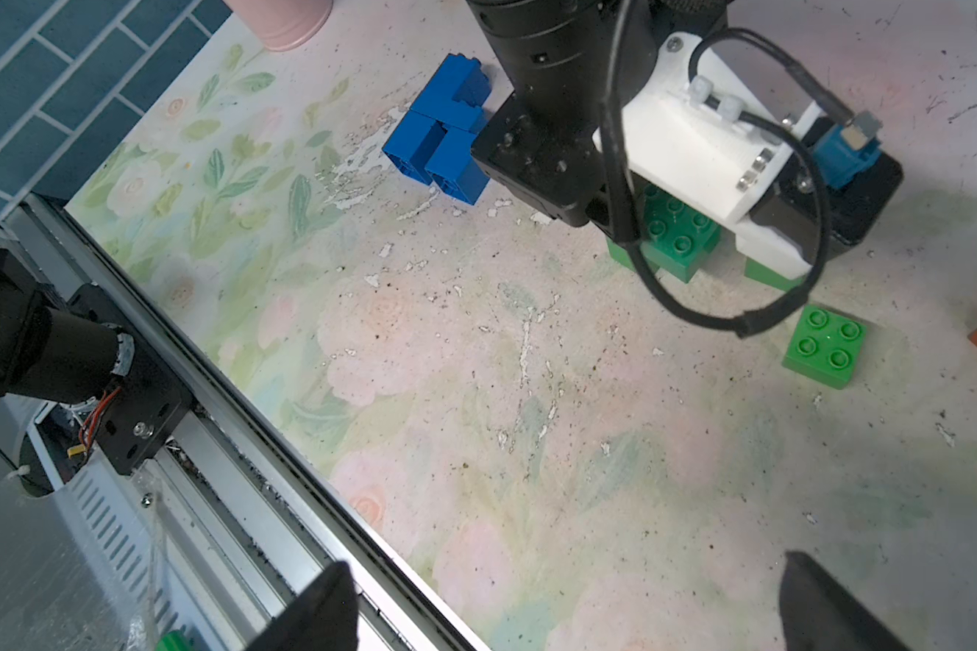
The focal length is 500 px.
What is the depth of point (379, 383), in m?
0.352
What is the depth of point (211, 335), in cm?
41.7
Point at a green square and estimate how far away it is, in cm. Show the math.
Location: (825, 343)
Opposite edges: (812, 379), (838, 315)
Apparent span = √((838 - 812)² + (379 - 315)²) = 69 px
Physical span ≈ 3.5 cm
Depth = focal length · physical span / apparent span = 500 · 3.5 / 69 = 25.4 cm
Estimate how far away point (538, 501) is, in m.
0.293
